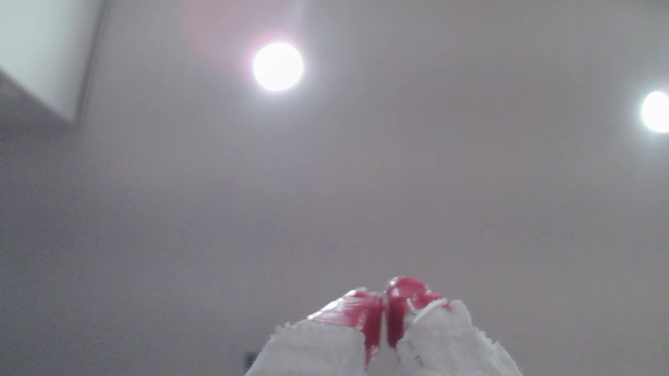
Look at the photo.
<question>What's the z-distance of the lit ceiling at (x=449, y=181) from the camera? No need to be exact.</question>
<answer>Depth: 86 cm.</answer>
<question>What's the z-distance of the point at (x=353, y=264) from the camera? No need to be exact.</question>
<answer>Depth: 84 cm.</answer>
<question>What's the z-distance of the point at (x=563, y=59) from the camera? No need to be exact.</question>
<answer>Depth: 89 cm.</answer>
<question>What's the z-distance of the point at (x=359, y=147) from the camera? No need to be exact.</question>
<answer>Depth: 86 cm.</answer>
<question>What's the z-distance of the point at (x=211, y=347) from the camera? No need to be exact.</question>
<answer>Depth: 82 cm.</answer>
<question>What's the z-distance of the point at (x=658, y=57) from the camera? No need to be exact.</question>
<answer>Depth: 89 cm.</answer>
